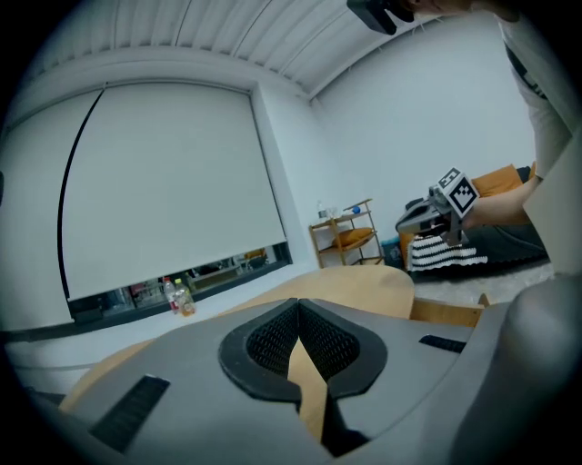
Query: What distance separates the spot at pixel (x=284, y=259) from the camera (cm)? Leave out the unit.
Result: 129.8
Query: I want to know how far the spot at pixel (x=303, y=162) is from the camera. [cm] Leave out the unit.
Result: 126.9
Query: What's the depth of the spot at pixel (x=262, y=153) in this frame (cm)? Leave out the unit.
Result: 125.2
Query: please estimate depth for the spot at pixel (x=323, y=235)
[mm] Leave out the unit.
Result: 1258
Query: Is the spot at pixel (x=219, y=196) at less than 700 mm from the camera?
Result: No
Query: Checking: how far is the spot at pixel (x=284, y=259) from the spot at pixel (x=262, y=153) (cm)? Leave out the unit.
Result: 107.5
